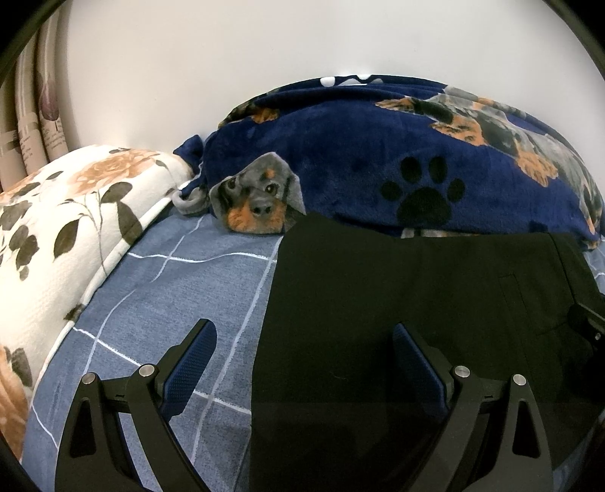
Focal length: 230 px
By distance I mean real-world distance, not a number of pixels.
the spot at pixel x=376, y=284 to the spot at pixel x=355, y=446 dist: 3.7 in
depth reading for the spot at pixel x=197, y=141: 14.0 in
the spot at pixel x=230, y=310 camera distance: 6.6 in
distance from camera to the spot at pixel x=217, y=196: 9.7 in
the spot at pixel x=485, y=184 observed depth: 6.3 in
sensor-to-spot at pixel x=355, y=446 distance: 3.0 in
the spot at pixel x=236, y=112 z distance from camera: 11.9 in
the spot at pixel x=376, y=284 camera depth: 5.4 in
